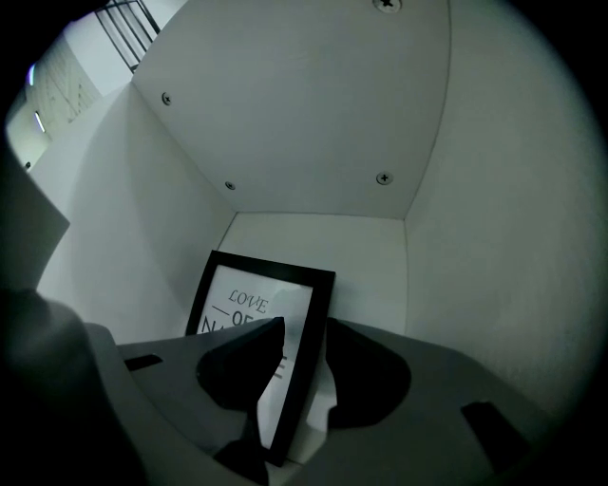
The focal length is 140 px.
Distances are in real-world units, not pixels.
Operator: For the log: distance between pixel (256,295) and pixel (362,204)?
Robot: 13.6 cm
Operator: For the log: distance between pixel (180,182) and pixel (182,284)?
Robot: 12.5 cm
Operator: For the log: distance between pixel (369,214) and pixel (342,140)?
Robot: 8.7 cm
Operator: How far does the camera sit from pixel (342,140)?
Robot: 9.0 cm
